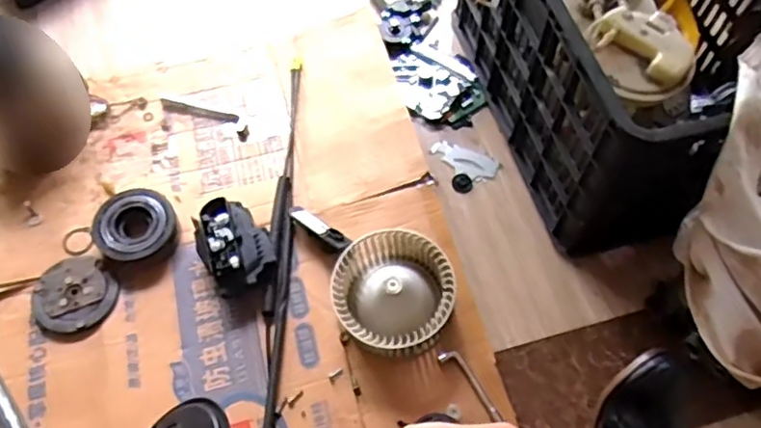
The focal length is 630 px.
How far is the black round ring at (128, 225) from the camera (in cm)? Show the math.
Opposite edges: (91, 225), (177, 225)
Physical size: about 11.5 cm
Size in pixels = 177 - 91 = 86 px
Distance from the camera = focal length * physical size / size in pixels = 630 * 11.5 / 86 = 84.2 cm
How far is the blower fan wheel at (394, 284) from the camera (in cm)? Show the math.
Opposite edges: (393, 228), (393, 355)
Physical size: about 15.5 cm
Size in pixels = 355 - 228 = 127 px
Distance from the camera = focal length * physical size / size in pixels = 630 * 15.5 / 127 = 76.9 cm
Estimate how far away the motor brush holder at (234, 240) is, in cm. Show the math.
Opposite edges: (209, 200), (257, 283)
Physical size: about 12.3 cm
Size in pixels = sqrt((257 - 209)^2 + (283 - 200)^2) = 96 px
Distance from the camera = focal length * physical size / size in pixels = 630 * 12.3 / 96 = 80.7 cm
